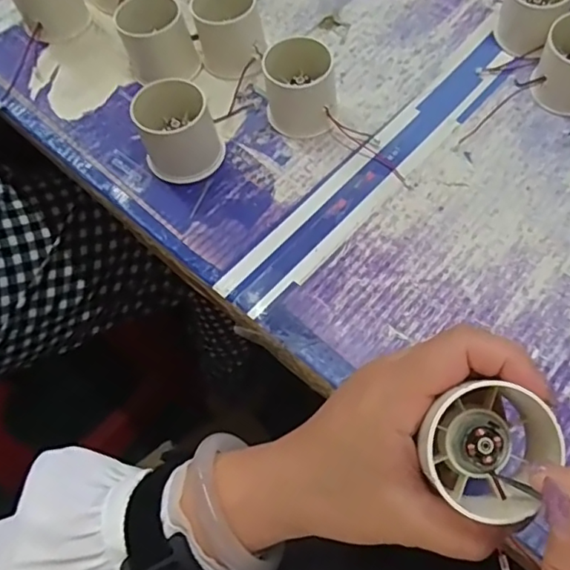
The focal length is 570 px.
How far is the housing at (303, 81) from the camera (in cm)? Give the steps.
Edges: (299, 36), (299, 138)
True span ≈ 7.6 cm
Span in the image = 138 - 36 = 102 px
Distance from the camera = focal length · true span / span in the image = 570 · 7.6 / 102 = 42.5 cm
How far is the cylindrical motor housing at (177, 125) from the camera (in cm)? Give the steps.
Edges: (155, 80), (197, 181)
True span ≈ 7.9 cm
Span in the image = √((197 - 155)² + (181 - 80)²) = 109 px
Distance from the camera = focal length · true span / span in the image = 570 · 7.9 / 109 = 41.3 cm
